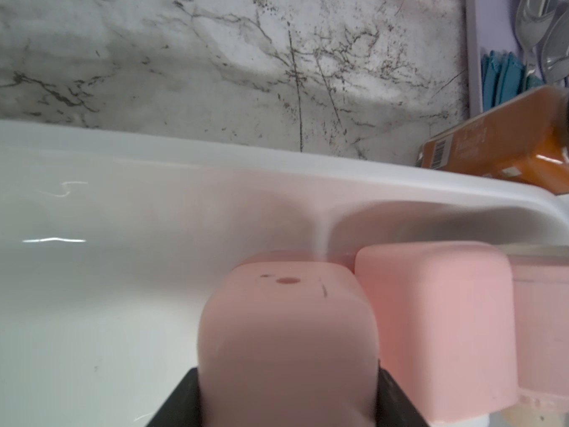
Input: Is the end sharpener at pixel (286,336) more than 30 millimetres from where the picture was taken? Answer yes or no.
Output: Yes
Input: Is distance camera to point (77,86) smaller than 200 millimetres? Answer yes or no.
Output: Yes
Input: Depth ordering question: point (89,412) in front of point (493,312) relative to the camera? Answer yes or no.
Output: No
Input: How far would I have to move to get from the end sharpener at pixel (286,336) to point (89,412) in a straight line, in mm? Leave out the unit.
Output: 116
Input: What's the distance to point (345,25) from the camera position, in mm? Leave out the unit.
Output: 193
